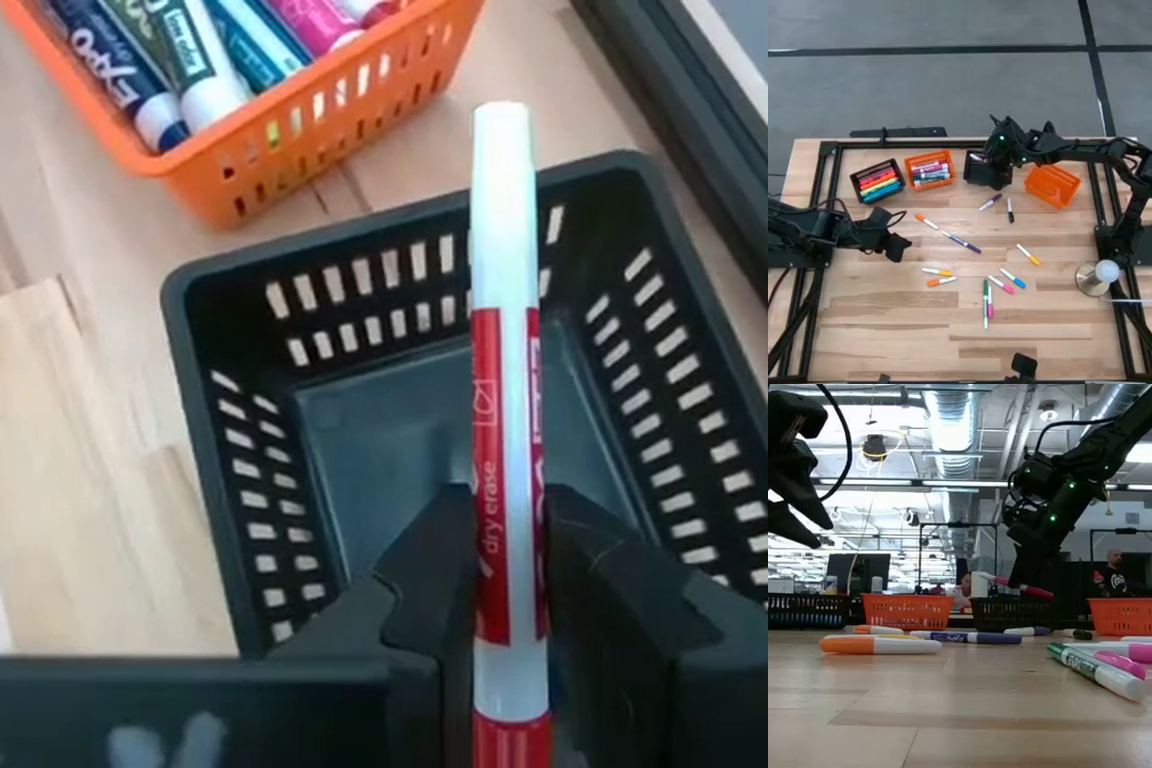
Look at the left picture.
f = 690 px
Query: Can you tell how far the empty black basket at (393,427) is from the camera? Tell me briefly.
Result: Approximately 0.189 m.
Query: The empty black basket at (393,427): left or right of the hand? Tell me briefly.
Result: Left, that's it.
